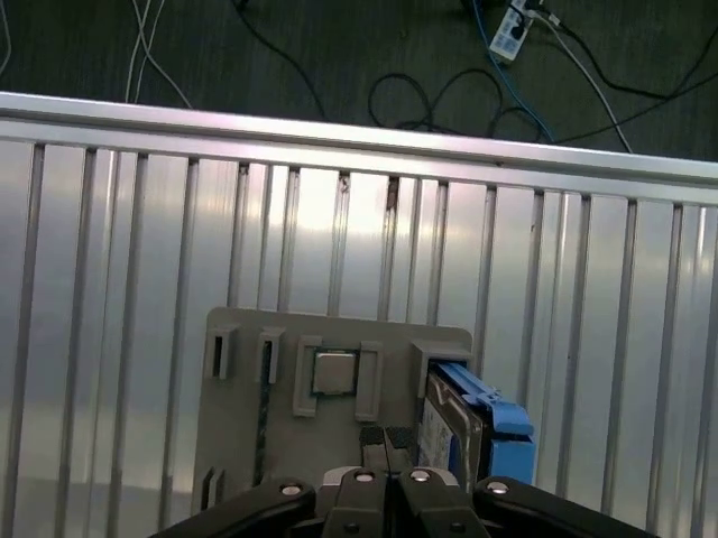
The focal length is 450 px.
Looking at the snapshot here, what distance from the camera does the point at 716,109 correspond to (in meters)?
1.26

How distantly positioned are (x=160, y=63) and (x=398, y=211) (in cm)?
112.1

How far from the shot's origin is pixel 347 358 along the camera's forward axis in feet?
1.11

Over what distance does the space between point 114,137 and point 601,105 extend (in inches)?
51.10

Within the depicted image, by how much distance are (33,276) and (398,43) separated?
1.12 meters

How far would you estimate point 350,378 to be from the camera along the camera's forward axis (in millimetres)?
340

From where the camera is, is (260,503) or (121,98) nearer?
(260,503)

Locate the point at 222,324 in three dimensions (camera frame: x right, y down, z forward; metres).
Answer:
(-0.102, 0.038, 0.338)

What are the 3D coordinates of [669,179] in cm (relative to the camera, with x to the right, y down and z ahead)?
(26.2, -7.9, 36.9)

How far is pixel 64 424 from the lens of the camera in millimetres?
347

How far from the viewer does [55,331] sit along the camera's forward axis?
1.132 ft

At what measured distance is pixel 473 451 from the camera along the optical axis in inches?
8.20

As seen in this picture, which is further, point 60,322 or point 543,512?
point 60,322

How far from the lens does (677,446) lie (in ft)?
1.20

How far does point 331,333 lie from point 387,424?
8.3cm

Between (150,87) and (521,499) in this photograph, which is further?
(150,87)

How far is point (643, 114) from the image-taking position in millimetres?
1241

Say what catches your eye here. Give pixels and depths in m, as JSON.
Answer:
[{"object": "small square processor chip", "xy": [333, 373], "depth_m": 0.336}, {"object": "disk", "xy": [440, 430], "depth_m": 0.268}, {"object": "grey fixture", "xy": [241, 416], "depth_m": 0.342}]
